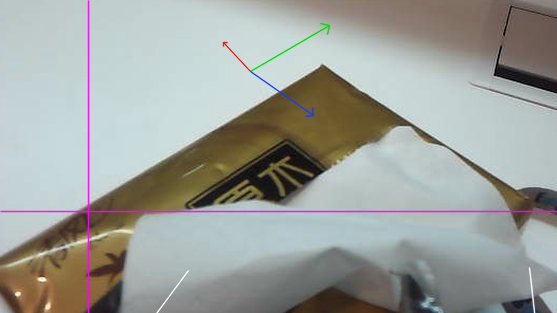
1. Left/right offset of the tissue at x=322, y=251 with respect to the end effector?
1.0 centimetres right
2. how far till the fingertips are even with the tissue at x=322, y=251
around 1.1 centimetres
